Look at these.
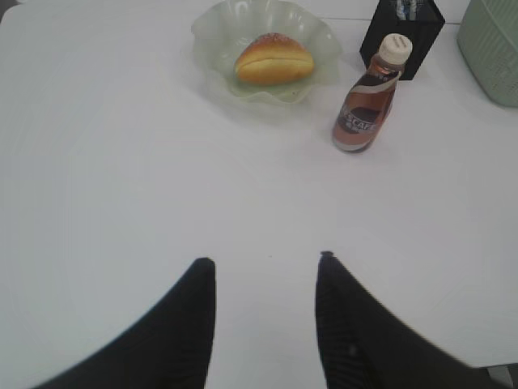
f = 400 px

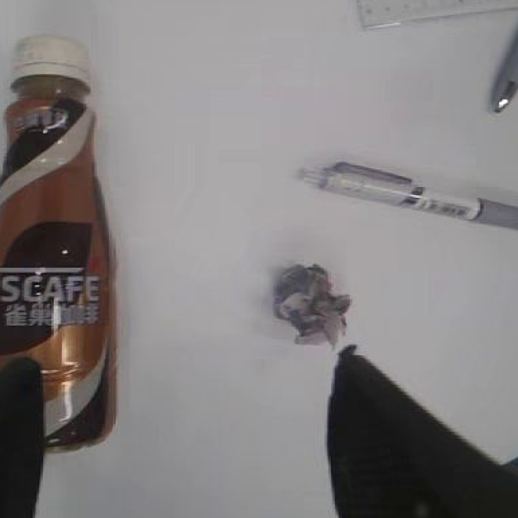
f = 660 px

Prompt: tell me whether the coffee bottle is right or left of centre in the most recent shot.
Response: left

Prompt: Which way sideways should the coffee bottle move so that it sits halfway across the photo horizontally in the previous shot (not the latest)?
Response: left

